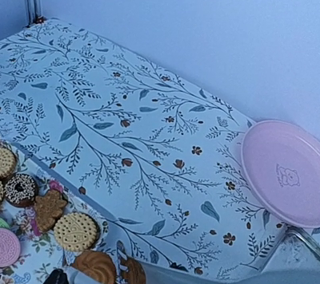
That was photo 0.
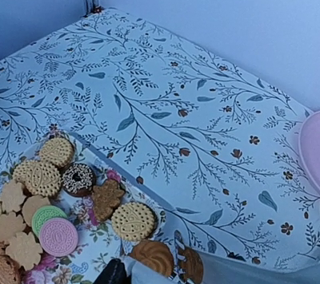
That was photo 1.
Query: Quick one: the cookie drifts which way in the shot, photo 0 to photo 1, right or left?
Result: Right
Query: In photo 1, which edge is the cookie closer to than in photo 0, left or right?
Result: Right
